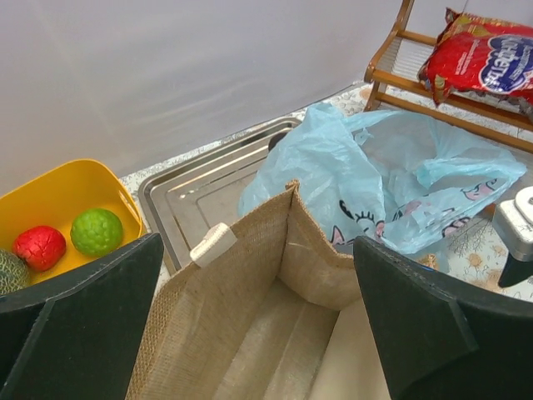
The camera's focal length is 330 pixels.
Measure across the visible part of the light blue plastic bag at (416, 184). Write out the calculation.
Actual size ≈ 29.1 cm
Endpoints: (263, 164), (500, 195)
Size in the image = √((500 − 263)² + (195 − 164)²) = 239 px
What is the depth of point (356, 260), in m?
0.15
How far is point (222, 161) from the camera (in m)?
0.63
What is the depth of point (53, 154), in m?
0.54
